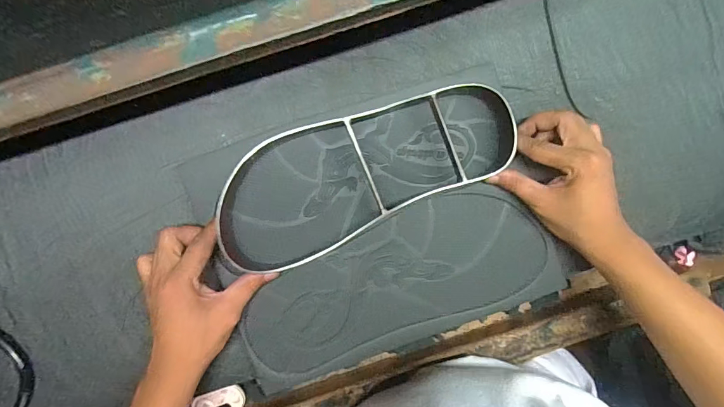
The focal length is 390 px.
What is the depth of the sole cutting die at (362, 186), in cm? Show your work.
Endpoints: (218, 233), (505, 98)
True size ≈ 30.1 cm
Size in the image = √((505 - 218)² + (233 - 98)²) = 317 px
Distance = focal length × true size / size in the image = 390 × 30.1 / 317 = 37.0 cm
